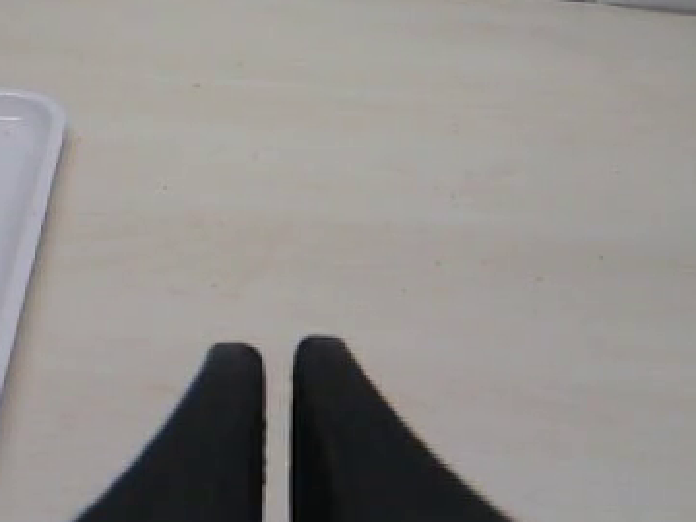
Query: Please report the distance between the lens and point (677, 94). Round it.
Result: About 62 centimeters from the camera.
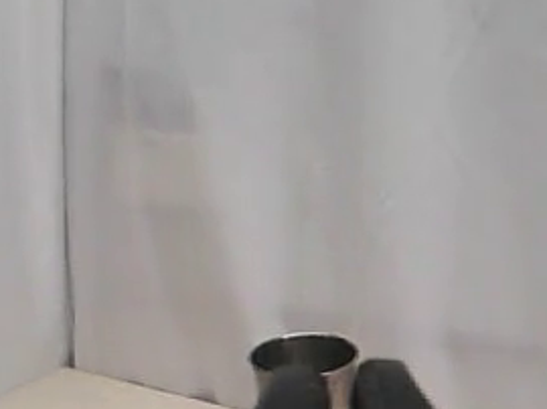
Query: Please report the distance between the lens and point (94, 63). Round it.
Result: About 102 centimeters from the camera.
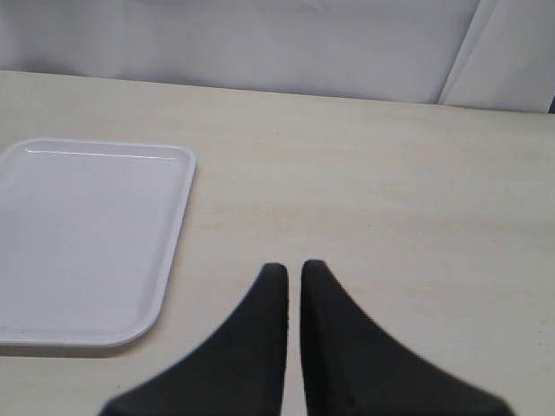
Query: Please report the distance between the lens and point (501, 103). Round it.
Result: About 68 centimeters from the camera.
